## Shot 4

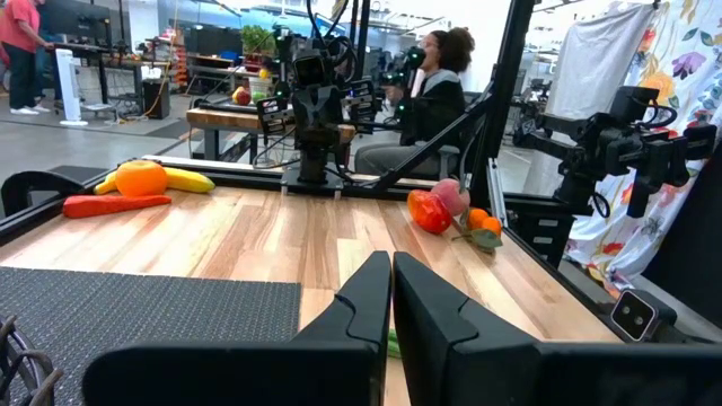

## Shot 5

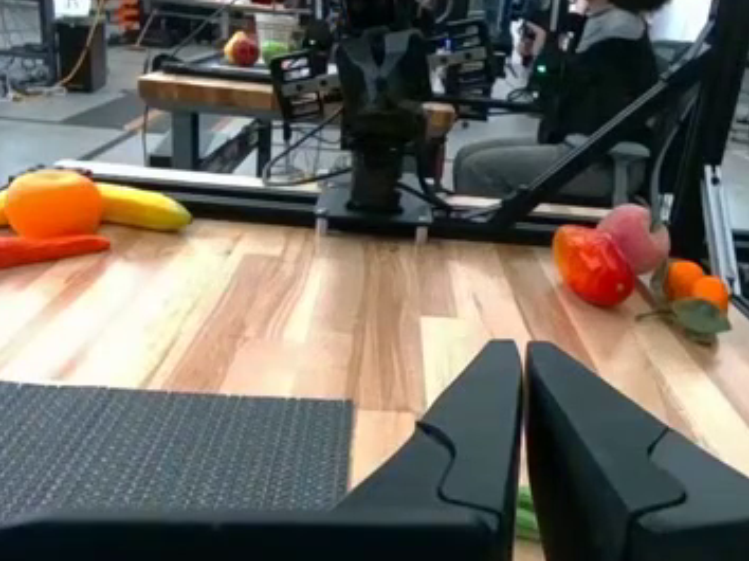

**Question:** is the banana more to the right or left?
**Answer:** left

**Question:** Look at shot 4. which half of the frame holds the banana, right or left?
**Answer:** left

